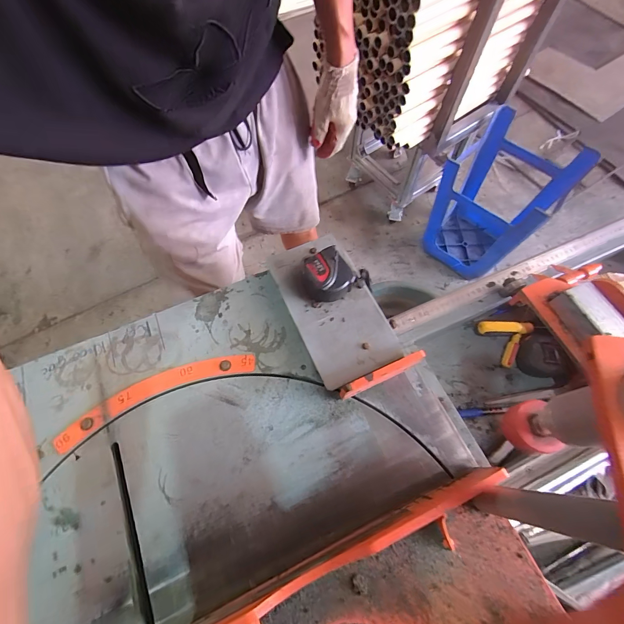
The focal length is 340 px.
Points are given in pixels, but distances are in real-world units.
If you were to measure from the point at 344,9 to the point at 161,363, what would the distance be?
52.6 centimetres

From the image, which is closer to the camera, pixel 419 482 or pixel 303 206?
pixel 419 482

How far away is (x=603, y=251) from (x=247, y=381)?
0.624 metres

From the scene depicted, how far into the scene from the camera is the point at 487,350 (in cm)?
56.7

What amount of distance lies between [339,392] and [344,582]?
188 mm

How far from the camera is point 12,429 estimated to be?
0.811 ft

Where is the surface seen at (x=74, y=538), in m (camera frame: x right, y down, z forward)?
(-0.253, 0.242, 0.360)

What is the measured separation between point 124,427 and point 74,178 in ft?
4.383

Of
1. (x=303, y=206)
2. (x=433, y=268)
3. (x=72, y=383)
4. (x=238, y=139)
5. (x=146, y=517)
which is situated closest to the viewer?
(x=146, y=517)

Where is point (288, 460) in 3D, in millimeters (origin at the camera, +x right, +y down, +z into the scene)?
(-27, 175, 398)

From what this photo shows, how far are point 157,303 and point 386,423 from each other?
1.092 m

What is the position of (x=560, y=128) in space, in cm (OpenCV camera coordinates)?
(110.8, -81.5, 150.2)

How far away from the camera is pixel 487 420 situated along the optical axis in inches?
20.32

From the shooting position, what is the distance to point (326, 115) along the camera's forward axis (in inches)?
22.01

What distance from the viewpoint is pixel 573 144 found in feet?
4.779

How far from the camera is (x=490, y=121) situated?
109.6cm

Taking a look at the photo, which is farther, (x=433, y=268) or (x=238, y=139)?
(x=433, y=268)

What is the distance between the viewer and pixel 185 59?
0.895 ft

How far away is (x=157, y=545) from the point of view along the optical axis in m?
0.359

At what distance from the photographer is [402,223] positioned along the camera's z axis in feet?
5.080

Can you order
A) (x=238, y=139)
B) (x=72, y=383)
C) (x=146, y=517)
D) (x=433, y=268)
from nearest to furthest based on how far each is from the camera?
(x=146, y=517) → (x=72, y=383) → (x=238, y=139) → (x=433, y=268)

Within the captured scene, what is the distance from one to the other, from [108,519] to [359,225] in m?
1.150

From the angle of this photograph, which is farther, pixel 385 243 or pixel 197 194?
pixel 385 243
